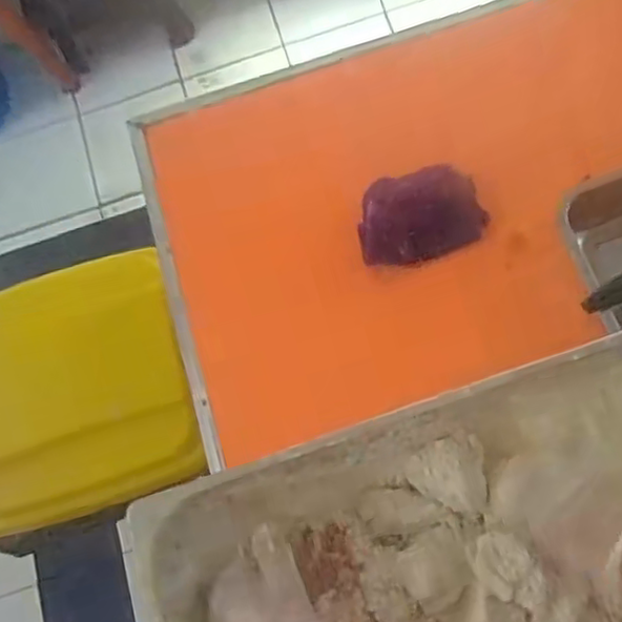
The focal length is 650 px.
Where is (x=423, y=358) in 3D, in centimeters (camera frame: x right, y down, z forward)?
(14.1, 6.0, 80.1)

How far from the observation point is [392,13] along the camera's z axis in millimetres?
2072

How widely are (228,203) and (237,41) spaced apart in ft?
4.551

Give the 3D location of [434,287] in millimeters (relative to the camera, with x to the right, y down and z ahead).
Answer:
(149, -27, 776)

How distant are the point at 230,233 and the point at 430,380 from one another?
1.136ft

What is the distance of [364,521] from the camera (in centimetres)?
63.1

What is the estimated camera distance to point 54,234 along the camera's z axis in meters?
2.083

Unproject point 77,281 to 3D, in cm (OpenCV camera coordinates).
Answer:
(-41.7, -4.8, 131.6)

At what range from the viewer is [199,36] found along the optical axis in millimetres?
2134

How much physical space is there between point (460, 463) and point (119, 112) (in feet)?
6.130

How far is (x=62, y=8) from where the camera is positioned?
2.058 meters

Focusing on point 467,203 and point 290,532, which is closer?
point 290,532

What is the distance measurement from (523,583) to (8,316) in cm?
99.7

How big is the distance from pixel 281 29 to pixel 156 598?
6.220 feet

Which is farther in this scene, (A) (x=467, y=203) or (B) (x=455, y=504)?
(A) (x=467, y=203)

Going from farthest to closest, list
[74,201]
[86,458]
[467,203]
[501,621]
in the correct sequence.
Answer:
1. [74,201]
2. [86,458]
3. [467,203]
4. [501,621]

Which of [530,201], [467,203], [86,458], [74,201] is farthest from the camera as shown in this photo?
[74,201]

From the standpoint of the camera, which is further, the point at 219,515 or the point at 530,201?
the point at 530,201

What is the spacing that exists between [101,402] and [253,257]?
52.8 centimetres

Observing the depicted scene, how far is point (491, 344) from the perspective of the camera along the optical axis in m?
0.764

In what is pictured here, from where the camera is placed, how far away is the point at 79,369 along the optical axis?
1294 millimetres

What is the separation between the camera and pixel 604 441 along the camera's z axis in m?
0.615

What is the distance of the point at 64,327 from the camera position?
50.80 inches
